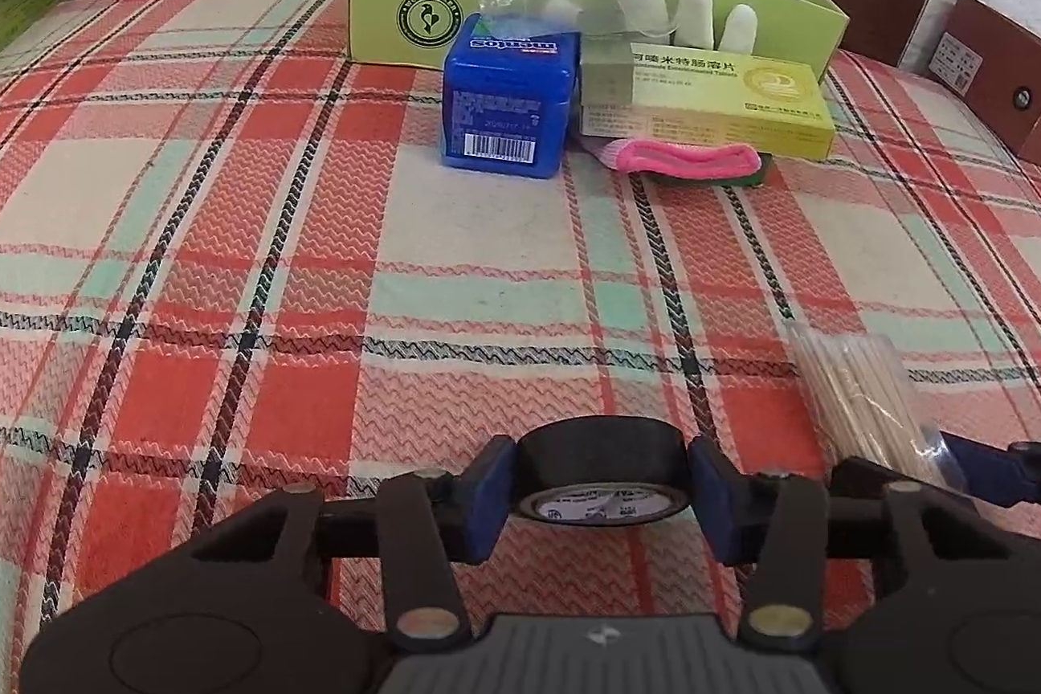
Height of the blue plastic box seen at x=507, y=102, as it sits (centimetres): 5
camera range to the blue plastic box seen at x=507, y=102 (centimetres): 23
